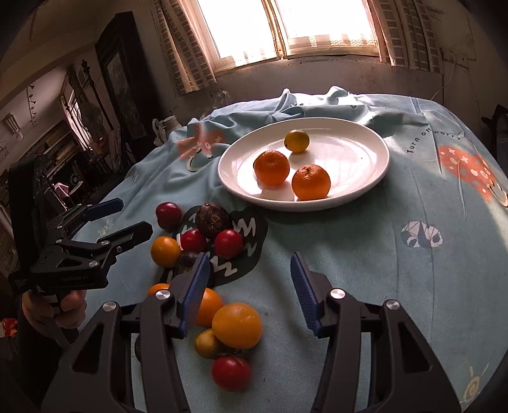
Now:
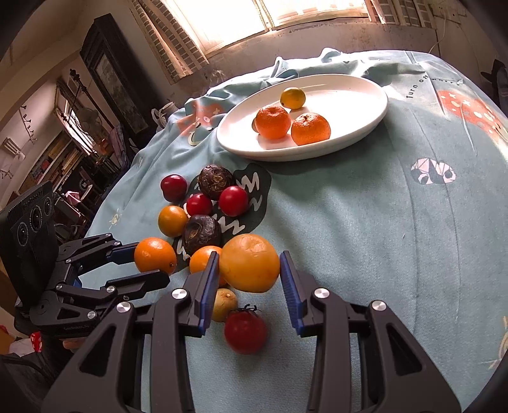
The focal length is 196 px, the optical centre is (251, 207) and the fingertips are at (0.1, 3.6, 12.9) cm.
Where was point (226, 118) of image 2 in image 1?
[228, 151]
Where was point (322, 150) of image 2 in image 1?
[320, 206]
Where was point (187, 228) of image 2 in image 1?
[180, 264]
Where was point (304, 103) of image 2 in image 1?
[307, 146]
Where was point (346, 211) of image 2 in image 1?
[336, 271]
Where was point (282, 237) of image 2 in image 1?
[273, 286]
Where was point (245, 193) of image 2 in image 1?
[240, 237]
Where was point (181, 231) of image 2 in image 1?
[173, 264]
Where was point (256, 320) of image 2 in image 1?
[241, 363]
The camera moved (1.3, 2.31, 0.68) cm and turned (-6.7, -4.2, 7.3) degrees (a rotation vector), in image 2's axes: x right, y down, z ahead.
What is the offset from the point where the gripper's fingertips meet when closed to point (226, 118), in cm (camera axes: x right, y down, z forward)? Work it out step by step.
Match in image 1: (228, 151)
Lens distortion: too large to triangulate
Depth ≈ 30.6 cm
Right of the camera ≈ -4.2 cm
Down from the camera ≈ -15.1 cm
From the fingertips = (right, down, depth) − fingertips = (-4.2, -15.1, 30.6) − (0.1, 3.6, 12.9) = (-4.3, -18.7, 17.7) cm
Between the fingers? no
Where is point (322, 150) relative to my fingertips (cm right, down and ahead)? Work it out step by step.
Match in image 1: (320, 206)
Lens distortion: too large to triangulate
Depth ≈ 16.9 cm
Right of the camera ≈ 6.6 cm
Down from the camera ≈ -5.3 cm
From the fingertips = (right, down, depth) − fingertips = (6.6, -5.3, 16.9) − (0.1, 3.6, 12.9) = (6.5, -8.9, 4.0) cm
Between the fingers? no
